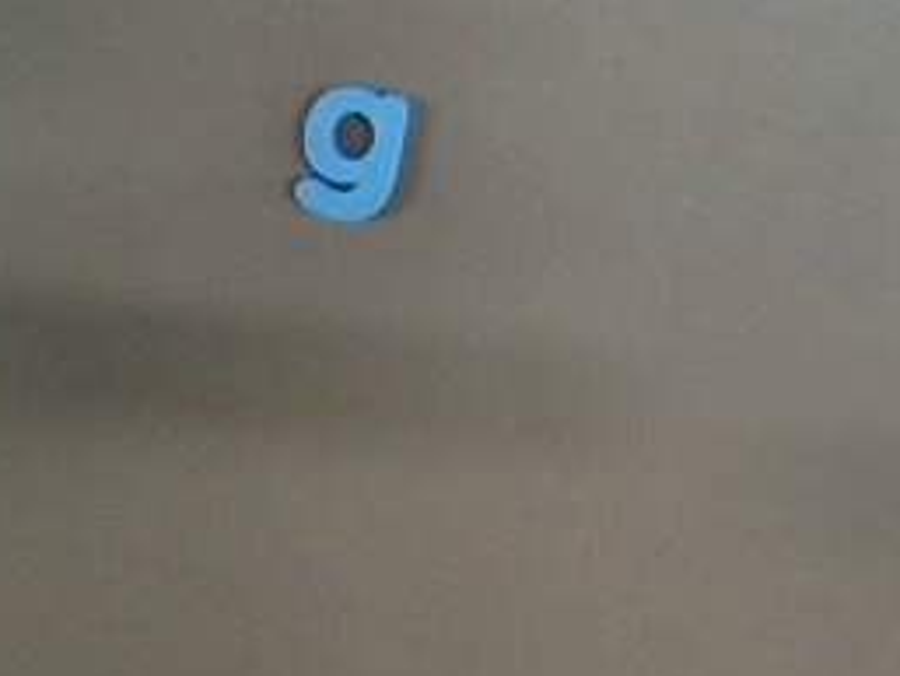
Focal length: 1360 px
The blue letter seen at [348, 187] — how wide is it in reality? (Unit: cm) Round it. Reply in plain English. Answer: I'd estimate 2 cm.
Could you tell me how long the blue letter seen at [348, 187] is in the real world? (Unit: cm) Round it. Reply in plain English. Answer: around 3 cm
